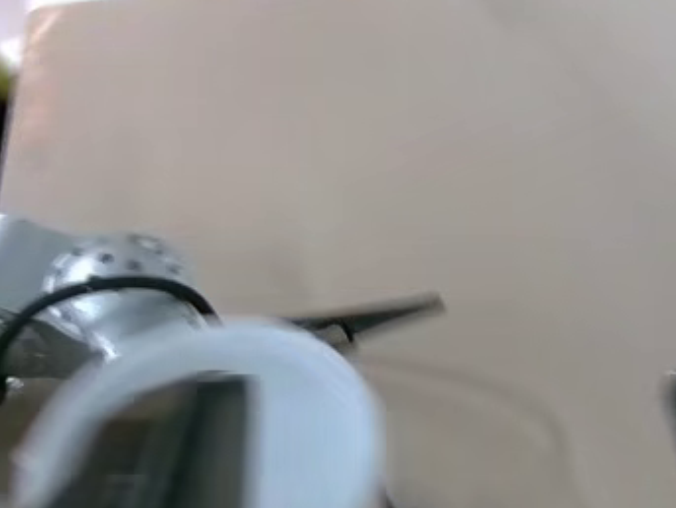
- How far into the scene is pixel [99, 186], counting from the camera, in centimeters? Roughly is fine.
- 48 cm
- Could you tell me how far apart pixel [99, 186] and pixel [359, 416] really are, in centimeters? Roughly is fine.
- 36 cm
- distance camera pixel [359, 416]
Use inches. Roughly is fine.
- 6 in
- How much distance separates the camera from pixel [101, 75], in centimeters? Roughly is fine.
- 58 cm
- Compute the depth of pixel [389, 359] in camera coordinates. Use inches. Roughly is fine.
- 14 in
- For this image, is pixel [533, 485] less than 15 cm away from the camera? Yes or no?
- No
